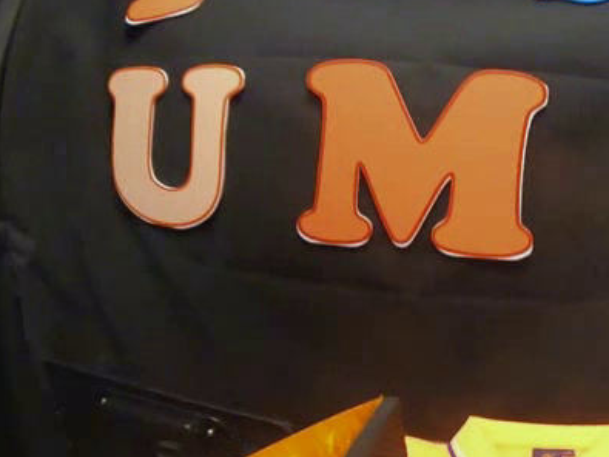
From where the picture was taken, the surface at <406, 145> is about 0.738 m away.
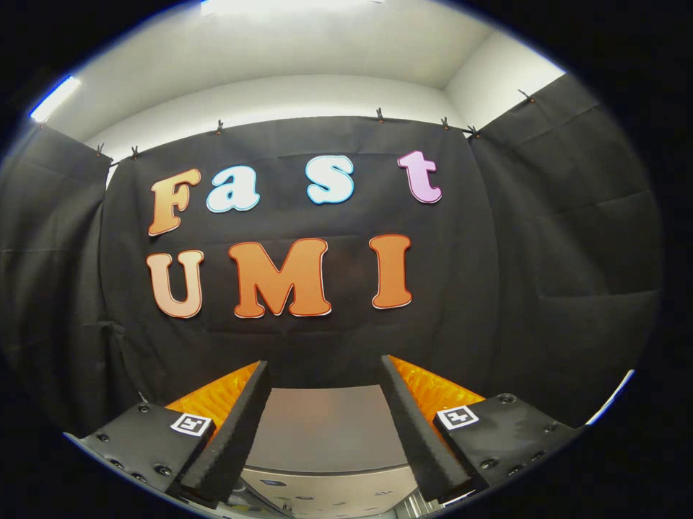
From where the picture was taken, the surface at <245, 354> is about 0.793 m away.
